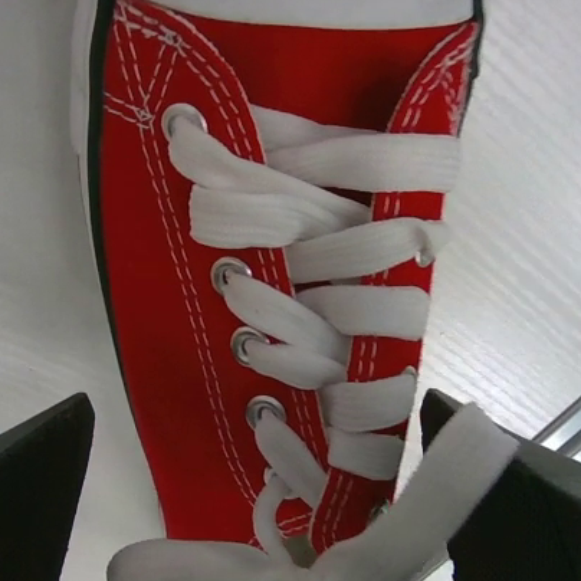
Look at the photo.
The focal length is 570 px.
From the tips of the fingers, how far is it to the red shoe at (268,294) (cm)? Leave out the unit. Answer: 4.2
